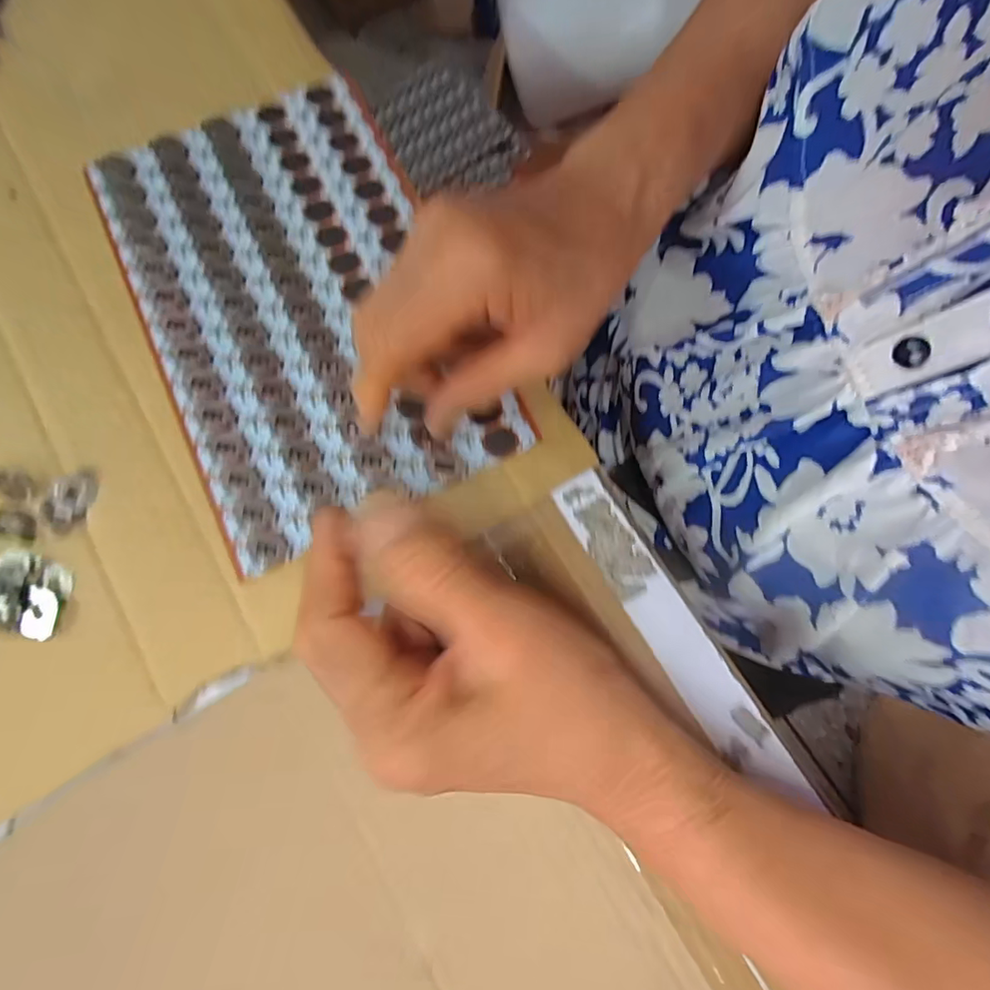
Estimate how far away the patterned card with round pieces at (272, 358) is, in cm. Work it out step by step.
Endpoints: (237, 110), (419, 493)
True size ≈ 22.0 cm
Size in the image = √((419 - 237)² + (493 - 110)²) = 424 px
Focal length ≈ 510 px
Depth = focal length · true size / size in the image = 510 · 22.0 / 424 = 26.5 cm
